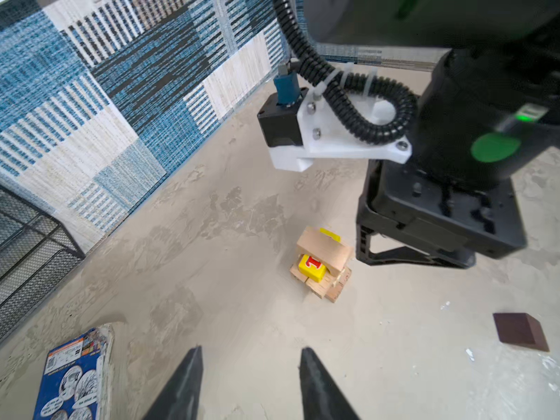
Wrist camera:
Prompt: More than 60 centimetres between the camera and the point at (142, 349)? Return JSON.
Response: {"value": false}

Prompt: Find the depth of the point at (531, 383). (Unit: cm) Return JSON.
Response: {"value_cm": 28.3}

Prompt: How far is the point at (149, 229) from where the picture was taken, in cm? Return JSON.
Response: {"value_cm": 47.7}

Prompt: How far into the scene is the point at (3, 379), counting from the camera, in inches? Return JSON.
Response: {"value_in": 14.0}

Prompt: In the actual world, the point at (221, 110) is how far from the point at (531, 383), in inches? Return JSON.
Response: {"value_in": 28.2}

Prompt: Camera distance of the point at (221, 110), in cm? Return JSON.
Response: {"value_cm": 65.7}

